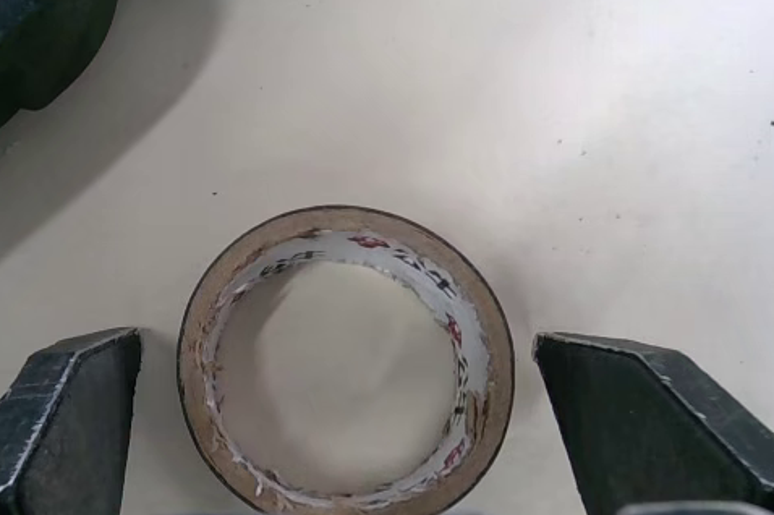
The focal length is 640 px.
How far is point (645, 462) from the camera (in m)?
0.074
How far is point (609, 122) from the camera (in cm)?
11.3
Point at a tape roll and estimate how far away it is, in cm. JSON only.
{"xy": [382, 242], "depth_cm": 9.8}
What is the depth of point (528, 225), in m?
0.113
